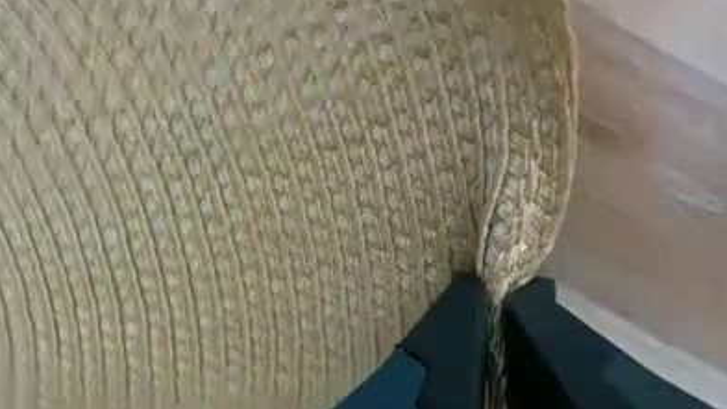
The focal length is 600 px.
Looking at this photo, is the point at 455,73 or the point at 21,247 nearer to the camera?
the point at 455,73

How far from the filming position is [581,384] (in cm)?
6.3

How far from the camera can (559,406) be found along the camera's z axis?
0.215 ft

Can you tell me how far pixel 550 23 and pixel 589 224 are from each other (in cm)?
3.6

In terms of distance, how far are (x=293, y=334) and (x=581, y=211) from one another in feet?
0.20

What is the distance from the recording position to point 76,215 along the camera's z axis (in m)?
0.12

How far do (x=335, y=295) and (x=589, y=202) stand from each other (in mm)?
50

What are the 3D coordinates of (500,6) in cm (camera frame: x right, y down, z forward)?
(2.3, -3.2, 9.6)

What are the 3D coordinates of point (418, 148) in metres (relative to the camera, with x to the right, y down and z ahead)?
(0.010, -0.010, 0.105)

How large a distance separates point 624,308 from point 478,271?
1.13 inches

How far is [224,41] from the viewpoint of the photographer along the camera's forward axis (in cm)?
10.9

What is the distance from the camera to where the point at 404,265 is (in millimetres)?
111

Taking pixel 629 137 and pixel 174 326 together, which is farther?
pixel 174 326

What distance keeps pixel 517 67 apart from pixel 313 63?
0.04 meters

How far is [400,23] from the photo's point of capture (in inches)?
3.98

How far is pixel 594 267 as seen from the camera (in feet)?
0.34

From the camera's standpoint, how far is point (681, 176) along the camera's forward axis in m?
0.10

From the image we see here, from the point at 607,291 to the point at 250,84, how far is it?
0.07 metres

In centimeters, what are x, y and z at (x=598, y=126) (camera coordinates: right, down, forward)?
(4.0, -1.3, 9.8)

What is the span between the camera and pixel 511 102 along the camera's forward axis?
0.326 ft

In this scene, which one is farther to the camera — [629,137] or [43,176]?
[43,176]
